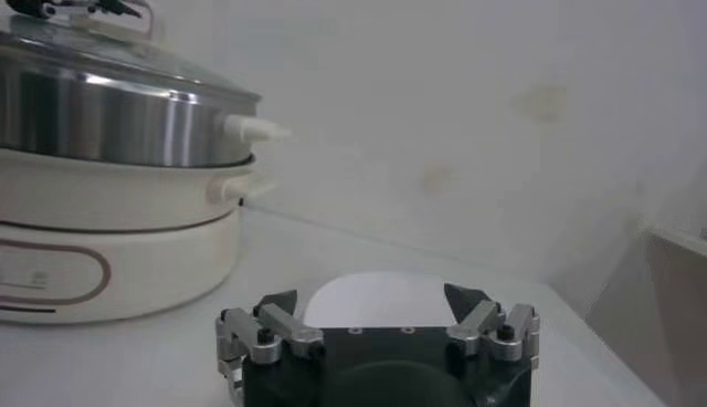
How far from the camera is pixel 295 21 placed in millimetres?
659

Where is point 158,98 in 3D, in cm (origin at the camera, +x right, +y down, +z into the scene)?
(-15.5, -8.7, 28.3)

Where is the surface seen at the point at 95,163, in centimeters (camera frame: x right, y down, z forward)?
(-19.5, -3.5, 27.0)

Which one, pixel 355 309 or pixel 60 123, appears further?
pixel 355 309

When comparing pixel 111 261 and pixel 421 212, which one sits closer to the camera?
pixel 111 261

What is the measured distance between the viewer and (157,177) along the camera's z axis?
301 millimetres

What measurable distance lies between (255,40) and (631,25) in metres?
0.637

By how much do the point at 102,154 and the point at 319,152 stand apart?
438mm

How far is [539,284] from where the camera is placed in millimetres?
686

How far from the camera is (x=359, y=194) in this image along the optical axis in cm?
69.8

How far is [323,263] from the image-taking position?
1.818 ft

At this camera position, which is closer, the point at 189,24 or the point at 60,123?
the point at 60,123

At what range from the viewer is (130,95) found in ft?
0.888

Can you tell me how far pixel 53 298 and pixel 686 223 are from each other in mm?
908

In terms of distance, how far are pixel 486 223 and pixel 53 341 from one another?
24.95 inches

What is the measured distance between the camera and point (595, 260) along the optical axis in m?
0.678

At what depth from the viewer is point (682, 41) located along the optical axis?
0.577 meters

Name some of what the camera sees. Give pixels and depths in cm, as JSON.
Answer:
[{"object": "covered steamer", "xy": [111, 122], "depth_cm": 26.9}]
